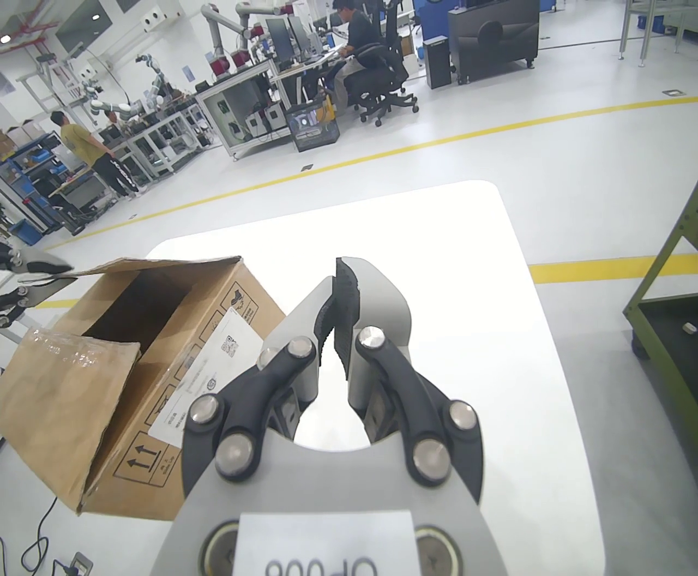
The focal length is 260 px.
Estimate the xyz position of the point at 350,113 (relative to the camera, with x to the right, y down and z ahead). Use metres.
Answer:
(0.136, -2.080, 3.222)

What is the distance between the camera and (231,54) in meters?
3.177

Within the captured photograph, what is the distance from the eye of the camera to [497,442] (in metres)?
0.230

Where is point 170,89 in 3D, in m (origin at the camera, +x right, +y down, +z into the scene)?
(-2.868, -3.211, 4.204)

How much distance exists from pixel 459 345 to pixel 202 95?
3967 mm

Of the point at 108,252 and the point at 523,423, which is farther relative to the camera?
the point at 108,252

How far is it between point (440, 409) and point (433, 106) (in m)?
3.176

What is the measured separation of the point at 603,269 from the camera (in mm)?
901

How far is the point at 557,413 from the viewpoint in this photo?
22.7 cm

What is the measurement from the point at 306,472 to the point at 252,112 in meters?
3.835

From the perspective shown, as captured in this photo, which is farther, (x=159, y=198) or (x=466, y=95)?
(x=159, y=198)

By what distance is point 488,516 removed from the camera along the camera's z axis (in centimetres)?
19.8

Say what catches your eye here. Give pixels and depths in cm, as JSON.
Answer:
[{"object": "flat white label", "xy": [202, 377], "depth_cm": 24.6}]

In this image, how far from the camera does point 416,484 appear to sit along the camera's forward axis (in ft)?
0.173

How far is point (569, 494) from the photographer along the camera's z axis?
0.188 metres

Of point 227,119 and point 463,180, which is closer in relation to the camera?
point 463,180

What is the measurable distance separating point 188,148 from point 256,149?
1.908 m

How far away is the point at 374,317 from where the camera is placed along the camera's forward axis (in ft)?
0.325
